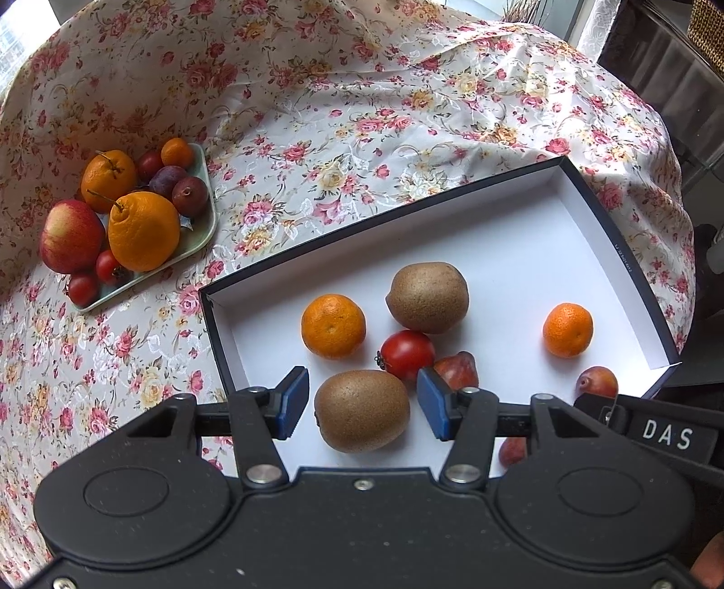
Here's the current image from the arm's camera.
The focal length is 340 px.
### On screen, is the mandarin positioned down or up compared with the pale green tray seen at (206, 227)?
down

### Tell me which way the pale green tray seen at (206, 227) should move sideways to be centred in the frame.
right

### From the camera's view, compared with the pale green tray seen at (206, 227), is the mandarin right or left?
right

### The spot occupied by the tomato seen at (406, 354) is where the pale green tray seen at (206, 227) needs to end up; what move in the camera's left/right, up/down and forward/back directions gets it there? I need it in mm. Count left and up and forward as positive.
[-170, -99, -69]

